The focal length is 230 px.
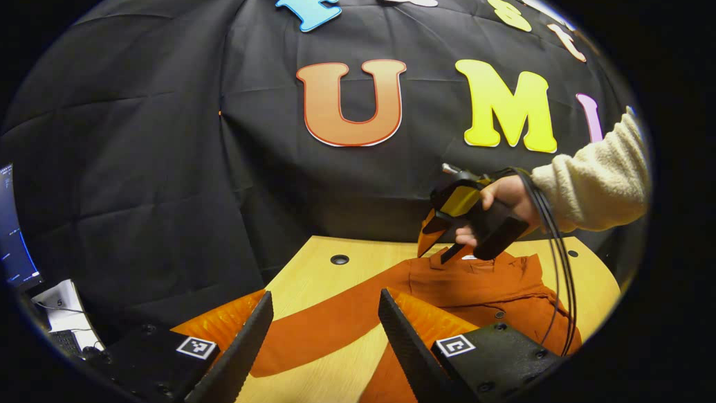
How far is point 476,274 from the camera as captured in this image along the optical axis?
1.569ft

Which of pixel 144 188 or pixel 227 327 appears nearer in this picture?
pixel 227 327

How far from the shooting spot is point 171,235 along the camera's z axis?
1.559 feet

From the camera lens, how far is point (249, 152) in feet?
2.007

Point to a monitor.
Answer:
(7, 225)

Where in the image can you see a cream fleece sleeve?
(600,180)

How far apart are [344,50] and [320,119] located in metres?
0.258

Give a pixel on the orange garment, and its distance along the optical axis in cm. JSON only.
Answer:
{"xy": [481, 287], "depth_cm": 42.3}

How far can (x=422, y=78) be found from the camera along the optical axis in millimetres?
502

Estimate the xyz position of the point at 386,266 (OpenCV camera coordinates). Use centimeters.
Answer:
(7.8, 19.2, 55.8)

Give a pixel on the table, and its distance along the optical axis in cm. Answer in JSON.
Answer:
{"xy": [316, 267], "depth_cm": 54.7}

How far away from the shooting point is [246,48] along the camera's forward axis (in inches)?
19.16

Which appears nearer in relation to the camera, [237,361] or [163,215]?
[237,361]

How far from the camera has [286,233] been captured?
740mm

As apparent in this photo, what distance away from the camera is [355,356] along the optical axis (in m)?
0.268

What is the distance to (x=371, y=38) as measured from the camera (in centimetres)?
48.3

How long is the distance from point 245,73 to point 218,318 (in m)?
0.732

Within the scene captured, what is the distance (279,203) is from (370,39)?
66.1cm

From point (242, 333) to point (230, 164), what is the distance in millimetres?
666

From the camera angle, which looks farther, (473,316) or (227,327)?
(473,316)

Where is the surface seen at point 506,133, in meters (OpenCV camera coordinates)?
(0.426, -0.214, 0.496)
